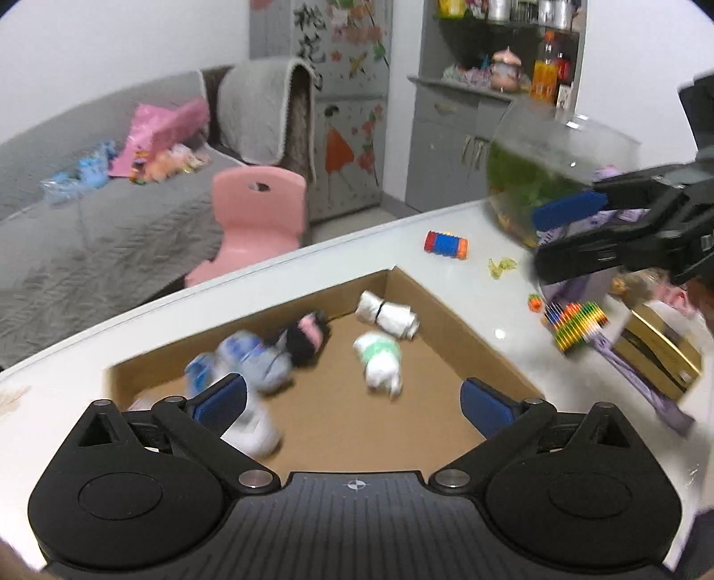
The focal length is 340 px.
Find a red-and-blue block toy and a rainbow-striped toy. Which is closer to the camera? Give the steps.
Red-and-blue block toy: at (446, 244), depth ≈ 48.8 cm
Rainbow-striped toy: at (578, 324), depth ≈ 31.3 cm
Comparison: 31.3 < 48.8
Closer to the camera: rainbow-striped toy
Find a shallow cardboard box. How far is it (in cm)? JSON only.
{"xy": [464, 330], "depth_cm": 30.5}
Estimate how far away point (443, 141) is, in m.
1.190
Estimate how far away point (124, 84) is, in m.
0.937
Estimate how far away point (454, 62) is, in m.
1.120
